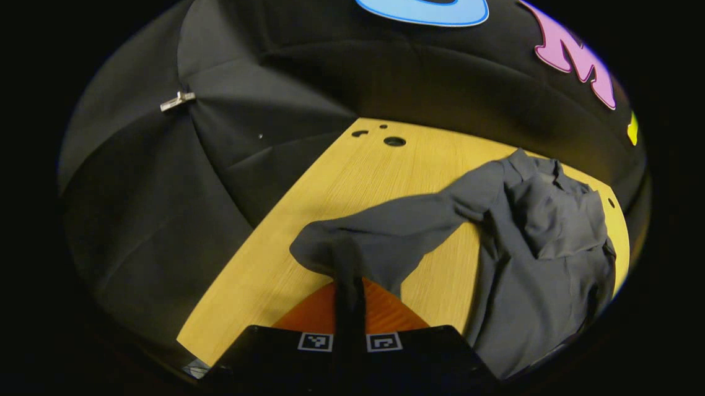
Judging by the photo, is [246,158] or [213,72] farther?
[246,158]

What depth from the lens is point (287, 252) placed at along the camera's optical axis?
0.244 m

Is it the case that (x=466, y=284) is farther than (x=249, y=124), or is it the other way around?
(x=249, y=124)

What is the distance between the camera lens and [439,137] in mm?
473

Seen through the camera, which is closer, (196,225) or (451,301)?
(451,301)

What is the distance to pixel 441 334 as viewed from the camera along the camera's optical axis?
0.208 feet

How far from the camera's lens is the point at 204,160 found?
42.3 centimetres

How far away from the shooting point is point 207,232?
1.579ft

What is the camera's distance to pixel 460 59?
278 millimetres

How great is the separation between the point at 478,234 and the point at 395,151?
0.870ft

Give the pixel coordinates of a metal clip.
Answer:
(177, 99)

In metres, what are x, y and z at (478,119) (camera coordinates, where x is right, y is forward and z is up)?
(0.338, 0.413, 0.238)

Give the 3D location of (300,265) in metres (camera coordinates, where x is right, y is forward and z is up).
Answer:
(-0.064, 0.228, -0.095)

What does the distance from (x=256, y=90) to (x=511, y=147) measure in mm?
758

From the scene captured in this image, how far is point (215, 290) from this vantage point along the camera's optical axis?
0.189 m

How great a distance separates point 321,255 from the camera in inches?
9.02

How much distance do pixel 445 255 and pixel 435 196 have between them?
0.358 ft

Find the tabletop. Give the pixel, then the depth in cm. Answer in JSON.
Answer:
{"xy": [394, 141], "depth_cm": 45.2}

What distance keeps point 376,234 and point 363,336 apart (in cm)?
18.8
